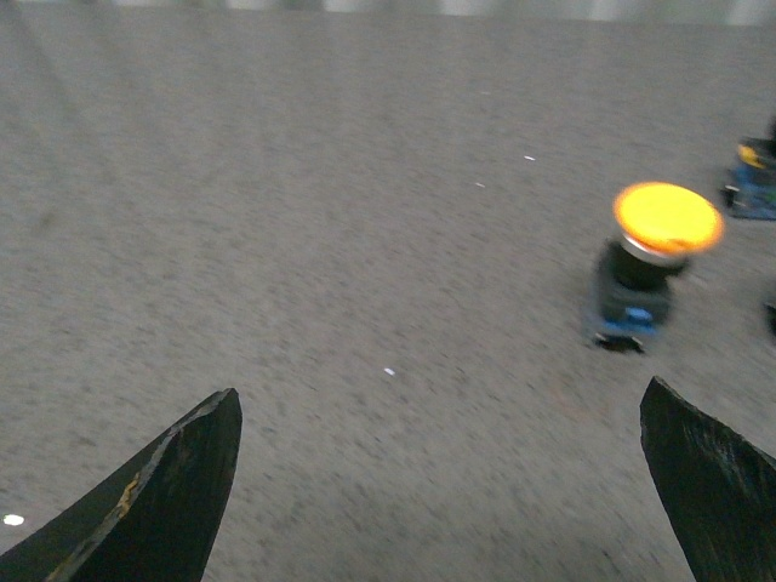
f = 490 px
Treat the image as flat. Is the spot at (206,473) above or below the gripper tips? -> below
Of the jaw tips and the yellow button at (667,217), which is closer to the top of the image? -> the yellow button at (667,217)
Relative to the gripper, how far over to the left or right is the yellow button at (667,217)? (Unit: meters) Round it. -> right 0.11 meters
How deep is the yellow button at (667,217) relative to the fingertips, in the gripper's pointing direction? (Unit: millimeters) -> 112 millimeters
